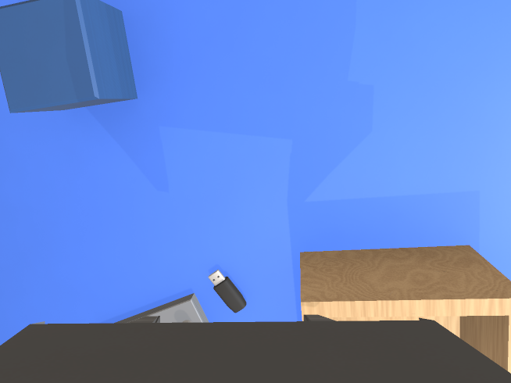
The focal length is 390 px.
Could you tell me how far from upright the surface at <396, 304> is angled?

87 deg

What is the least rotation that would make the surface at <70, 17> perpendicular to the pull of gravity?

0 deg

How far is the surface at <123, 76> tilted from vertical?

0 deg

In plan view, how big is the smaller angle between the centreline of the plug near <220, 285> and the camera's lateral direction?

52 deg

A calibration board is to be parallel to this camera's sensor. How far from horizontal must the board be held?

15 deg

